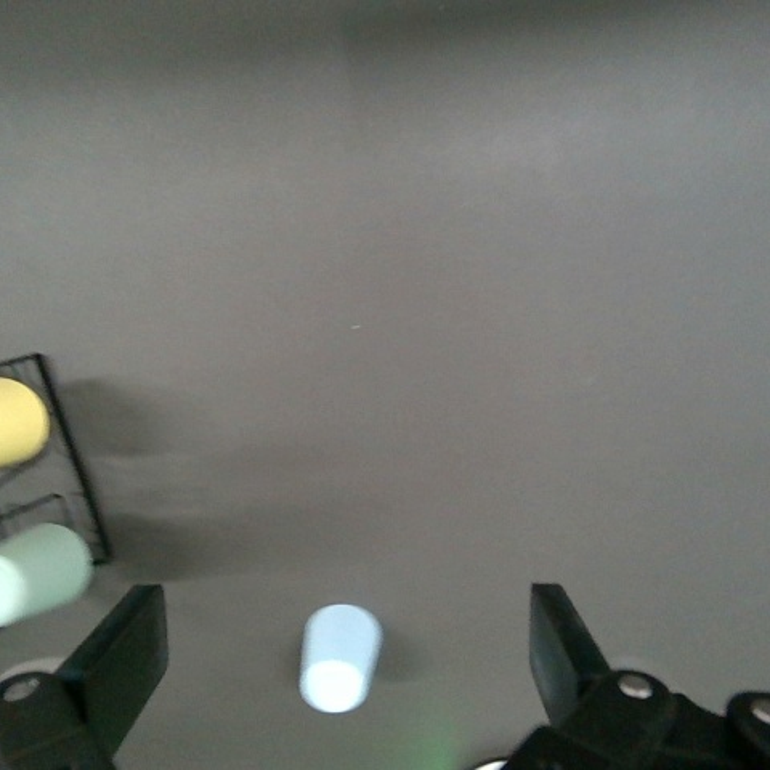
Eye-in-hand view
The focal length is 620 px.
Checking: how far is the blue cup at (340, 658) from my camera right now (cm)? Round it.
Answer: Close to 57 cm.
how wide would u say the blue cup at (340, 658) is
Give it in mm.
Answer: Somewhere near 76 mm.
